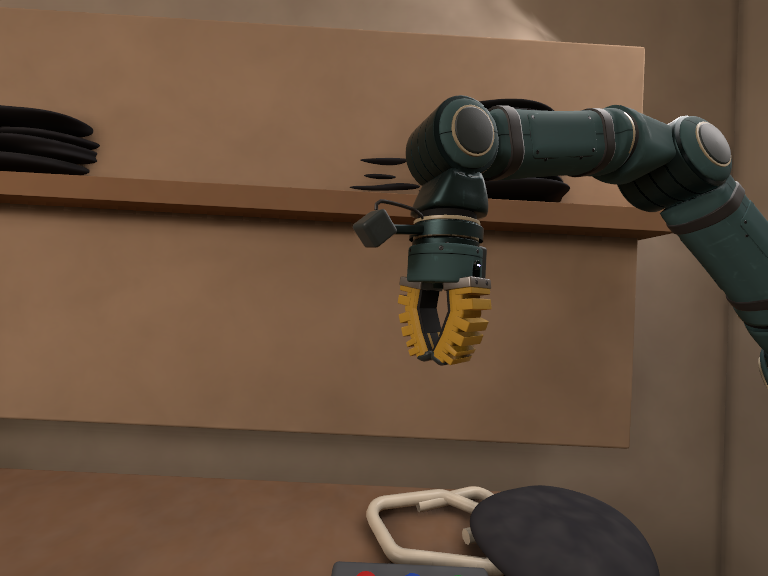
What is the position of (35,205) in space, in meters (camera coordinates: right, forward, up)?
(-0.992, 0.908, 0.235)

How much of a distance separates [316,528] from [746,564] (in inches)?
63.51

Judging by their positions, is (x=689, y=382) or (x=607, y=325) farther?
(x=689, y=382)

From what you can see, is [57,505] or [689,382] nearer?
[57,505]

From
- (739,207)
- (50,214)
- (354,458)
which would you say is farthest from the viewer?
(354,458)

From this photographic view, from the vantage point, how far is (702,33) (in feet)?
4.09

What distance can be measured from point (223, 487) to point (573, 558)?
625 millimetres

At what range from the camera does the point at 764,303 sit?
1.351 feet

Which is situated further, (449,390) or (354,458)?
(354,458)

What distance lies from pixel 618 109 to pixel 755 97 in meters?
1.46

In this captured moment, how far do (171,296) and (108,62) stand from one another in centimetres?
69.9

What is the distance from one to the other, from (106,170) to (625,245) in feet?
4.95

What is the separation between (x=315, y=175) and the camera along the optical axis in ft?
3.02

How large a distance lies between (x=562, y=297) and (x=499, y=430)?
423 millimetres

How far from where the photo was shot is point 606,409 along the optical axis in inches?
36.08

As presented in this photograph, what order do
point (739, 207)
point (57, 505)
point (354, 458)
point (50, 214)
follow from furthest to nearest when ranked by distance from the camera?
1. point (354, 458)
2. point (50, 214)
3. point (57, 505)
4. point (739, 207)

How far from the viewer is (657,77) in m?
1.24

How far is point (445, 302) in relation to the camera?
0.92 meters

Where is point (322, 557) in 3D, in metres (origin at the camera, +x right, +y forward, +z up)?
(-0.095, 0.491, -0.415)

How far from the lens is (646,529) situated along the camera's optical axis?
1.21 m

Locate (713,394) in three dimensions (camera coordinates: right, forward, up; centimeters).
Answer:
(126.3, 122.3, -40.8)

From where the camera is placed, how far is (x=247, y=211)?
2.792 ft

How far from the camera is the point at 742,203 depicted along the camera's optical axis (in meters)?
0.40
